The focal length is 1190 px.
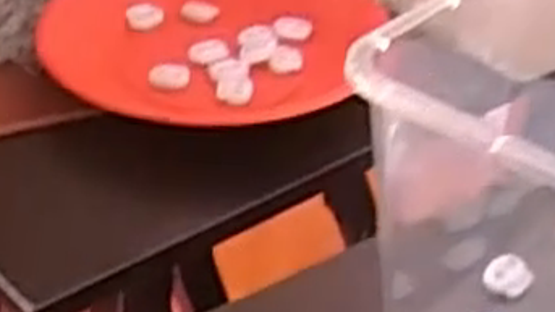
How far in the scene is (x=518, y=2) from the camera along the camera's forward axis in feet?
2.248

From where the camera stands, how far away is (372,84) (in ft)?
1.354

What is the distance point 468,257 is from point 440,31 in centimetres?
20.2

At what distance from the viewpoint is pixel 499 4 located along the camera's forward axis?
68.9 centimetres

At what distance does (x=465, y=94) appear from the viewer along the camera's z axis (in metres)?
0.703

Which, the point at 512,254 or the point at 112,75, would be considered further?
the point at 112,75

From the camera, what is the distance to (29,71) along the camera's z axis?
0.678m

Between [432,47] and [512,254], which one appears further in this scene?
[432,47]

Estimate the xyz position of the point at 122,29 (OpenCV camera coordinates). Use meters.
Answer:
(-0.092, -0.075, 0.706)

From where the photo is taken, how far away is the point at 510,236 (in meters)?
0.561

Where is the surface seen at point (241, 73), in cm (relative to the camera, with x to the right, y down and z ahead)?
(-2.0, -4.7, 67.8)

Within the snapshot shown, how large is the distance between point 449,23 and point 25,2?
0.259 metres

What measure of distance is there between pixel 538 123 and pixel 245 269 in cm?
17.5

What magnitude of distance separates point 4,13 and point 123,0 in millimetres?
74

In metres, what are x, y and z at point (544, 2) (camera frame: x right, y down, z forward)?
(0.148, -0.086, 0.680)

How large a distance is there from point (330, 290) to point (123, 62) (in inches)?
9.29

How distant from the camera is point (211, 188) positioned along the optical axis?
0.687 m

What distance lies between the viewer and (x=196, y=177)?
68.4 cm

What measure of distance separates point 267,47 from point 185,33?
0.062 metres

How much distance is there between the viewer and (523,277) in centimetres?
54.5
